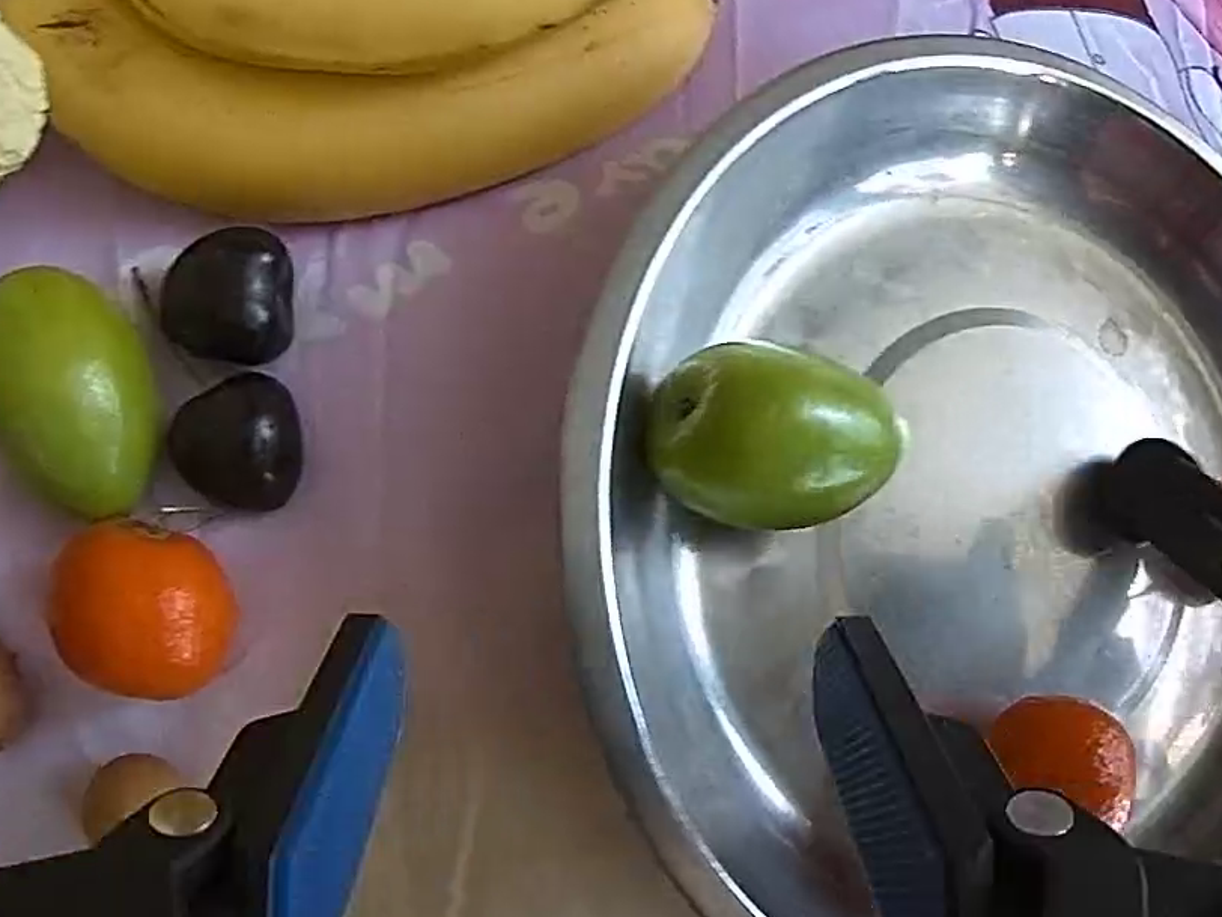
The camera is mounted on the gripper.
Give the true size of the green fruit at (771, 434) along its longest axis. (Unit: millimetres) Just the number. 50
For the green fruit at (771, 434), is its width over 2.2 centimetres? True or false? true
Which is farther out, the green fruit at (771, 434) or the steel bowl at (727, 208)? steel bowl
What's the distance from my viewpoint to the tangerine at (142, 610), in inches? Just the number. 6
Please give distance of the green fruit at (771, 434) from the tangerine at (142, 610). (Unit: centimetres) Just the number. 12
